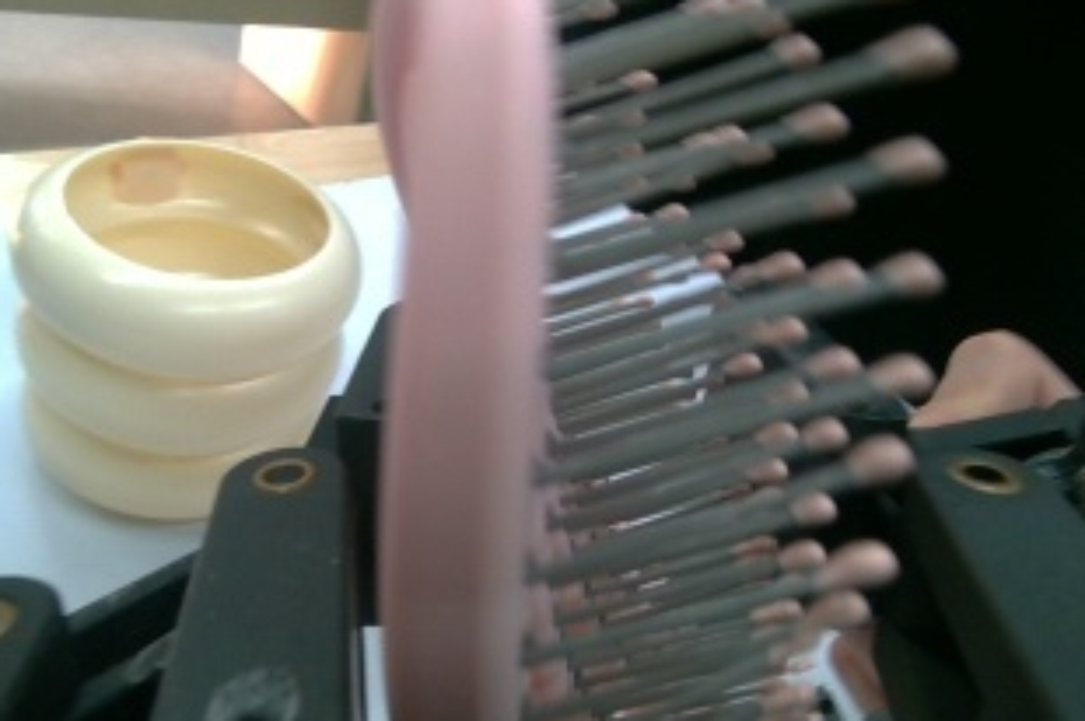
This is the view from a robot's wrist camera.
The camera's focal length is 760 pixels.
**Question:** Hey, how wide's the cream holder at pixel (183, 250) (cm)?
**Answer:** 9.6 cm or so.

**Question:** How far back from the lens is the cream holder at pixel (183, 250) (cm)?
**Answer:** The cream holder at pixel (183, 250) sits about 27.7 cm away.

